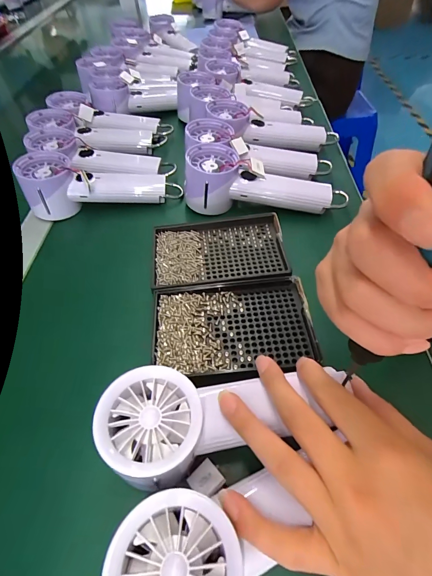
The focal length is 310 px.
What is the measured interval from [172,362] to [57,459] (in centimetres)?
37.0

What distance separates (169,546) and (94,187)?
367 millimetres

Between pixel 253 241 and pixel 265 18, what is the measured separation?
3.007 ft

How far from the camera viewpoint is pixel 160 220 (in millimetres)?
424

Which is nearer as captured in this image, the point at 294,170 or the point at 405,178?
the point at 405,178

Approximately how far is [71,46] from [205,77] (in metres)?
1.973

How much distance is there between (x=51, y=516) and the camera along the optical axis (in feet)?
1.368

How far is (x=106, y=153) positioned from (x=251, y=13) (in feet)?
2.652

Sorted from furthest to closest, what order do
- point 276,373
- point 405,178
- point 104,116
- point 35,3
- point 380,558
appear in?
1. point 35,3
2. point 104,116
3. point 276,373
4. point 380,558
5. point 405,178

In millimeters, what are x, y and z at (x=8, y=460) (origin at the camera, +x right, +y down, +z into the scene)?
(-303, 252, 449)

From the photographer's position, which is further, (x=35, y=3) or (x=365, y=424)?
(x=35, y=3)

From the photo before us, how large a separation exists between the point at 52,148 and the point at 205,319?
0.332m

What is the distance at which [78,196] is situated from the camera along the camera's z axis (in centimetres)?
38.5

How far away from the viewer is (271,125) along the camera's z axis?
44.7 centimetres

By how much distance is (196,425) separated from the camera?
185 mm

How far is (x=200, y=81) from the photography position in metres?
0.523

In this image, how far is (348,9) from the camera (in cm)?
79.1

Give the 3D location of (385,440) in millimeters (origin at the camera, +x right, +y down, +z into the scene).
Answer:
(87, 78, 158)

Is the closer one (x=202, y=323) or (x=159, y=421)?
(x=159, y=421)

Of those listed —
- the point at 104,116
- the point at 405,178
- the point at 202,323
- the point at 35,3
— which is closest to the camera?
the point at 405,178

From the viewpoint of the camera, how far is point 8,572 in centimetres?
35.6

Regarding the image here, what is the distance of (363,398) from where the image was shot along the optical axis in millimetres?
208

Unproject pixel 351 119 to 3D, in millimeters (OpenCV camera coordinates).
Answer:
(469, -583, 1064)
